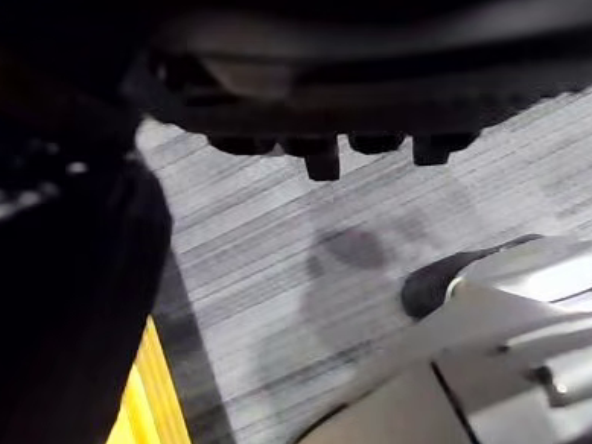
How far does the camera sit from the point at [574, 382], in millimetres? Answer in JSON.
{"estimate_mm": 89}
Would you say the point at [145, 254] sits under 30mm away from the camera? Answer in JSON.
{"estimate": false}
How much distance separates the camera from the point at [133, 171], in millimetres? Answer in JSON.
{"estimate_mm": 61}
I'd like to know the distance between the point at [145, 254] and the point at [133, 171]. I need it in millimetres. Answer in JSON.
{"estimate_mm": 11}
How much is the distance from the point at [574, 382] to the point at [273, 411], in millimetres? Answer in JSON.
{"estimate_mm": 628}
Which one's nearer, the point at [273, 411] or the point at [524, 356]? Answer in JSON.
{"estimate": "point at [524, 356]"}
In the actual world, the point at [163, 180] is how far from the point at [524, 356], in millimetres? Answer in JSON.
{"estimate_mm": 686}
